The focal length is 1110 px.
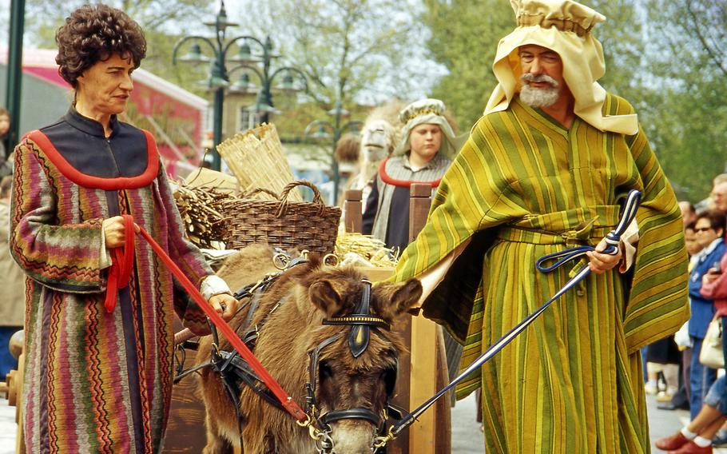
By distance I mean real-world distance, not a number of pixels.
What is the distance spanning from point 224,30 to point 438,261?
46.8ft

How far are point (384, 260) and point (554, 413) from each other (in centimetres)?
228

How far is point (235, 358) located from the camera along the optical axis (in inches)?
192

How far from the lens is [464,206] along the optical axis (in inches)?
190

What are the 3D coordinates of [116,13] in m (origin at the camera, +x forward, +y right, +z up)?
(4.12, -0.91, 0.79)

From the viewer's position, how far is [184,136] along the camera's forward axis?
25969 mm

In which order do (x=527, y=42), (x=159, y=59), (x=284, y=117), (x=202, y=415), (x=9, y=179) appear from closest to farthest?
(x=527, y=42)
(x=202, y=415)
(x=9, y=179)
(x=284, y=117)
(x=159, y=59)

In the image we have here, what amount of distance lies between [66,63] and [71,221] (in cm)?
58

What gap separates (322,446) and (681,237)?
79.7 inches

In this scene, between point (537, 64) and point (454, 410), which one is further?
point (454, 410)

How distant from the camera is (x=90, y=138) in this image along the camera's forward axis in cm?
407

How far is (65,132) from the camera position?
404 cm

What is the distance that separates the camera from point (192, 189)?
6559mm

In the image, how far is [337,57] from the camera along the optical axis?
31969 millimetres

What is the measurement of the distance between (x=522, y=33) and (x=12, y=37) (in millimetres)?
8285

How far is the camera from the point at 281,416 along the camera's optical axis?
15.1ft

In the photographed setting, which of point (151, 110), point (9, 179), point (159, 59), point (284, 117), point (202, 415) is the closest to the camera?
point (202, 415)

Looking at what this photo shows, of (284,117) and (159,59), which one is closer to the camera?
(284,117)

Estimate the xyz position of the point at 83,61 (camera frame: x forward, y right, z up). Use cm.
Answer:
(402, -101, 60)

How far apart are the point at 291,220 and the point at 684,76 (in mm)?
24073

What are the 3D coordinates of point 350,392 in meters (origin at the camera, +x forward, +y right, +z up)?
(3.99, -0.05, -0.59)

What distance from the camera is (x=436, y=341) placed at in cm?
604

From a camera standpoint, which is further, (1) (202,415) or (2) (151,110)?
(2) (151,110)
